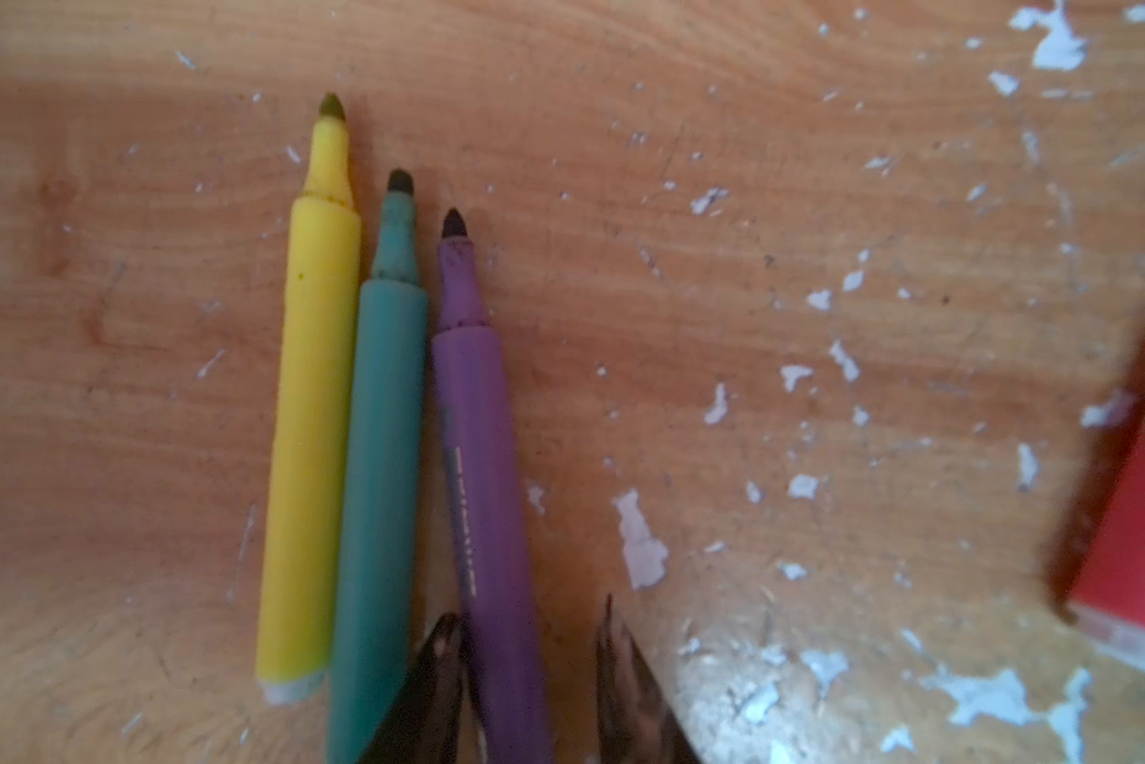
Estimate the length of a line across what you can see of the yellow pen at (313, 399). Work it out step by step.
Physical size: about 1.4 cm
Edges: (278, 396), (348, 402)
Size in pixels = sqrt((348 - 278)^2 + (402 - 396)^2) = 70 px
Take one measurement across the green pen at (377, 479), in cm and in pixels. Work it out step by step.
Physical size: about 1.5 cm
Edges: (345, 477), (417, 482)
Size in pixels = sqrt((417 - 345)^2 + (482 - 477)^2) = 72 px
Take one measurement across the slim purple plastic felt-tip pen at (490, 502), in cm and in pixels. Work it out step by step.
Physical size: about 1.4 cm
Edges: (451, 508), (520, 499)
Size in pixels = sqrt((520 - 451)^2 + (508 - 499)^2) = 70 px
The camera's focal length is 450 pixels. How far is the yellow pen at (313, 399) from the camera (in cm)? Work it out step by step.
Depth = focal length * physical size / size in pixels = 450 * 1.4 / 70 = 9.0 cm
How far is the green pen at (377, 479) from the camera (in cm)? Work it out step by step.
Depth = focal length * physical size / size in pixels = 450 * 1.5 / 72 = 9.4 cm
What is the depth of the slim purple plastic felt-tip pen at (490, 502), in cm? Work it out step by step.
Depth = focal length * physical size / size in pixels = 450 * 1.4 / 70 = 9.0 cm
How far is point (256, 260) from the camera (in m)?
0.11
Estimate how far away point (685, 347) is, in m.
0.10
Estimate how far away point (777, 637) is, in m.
0.10
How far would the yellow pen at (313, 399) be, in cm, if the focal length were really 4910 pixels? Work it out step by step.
Depth = focal length * physical size / size in pixels = 4910 * 1.4 / 70 = 98.2 cm
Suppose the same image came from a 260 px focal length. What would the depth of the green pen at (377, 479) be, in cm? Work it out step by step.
Depth = focal length * physical size / size in pixels = 260 * 1.5 / 72 = 5.4 cm
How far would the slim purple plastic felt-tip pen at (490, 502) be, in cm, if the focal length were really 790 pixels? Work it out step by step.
Depth = focal length * physical size / size in pixels = 790 * 1.4 / 70 = 15.8 cm
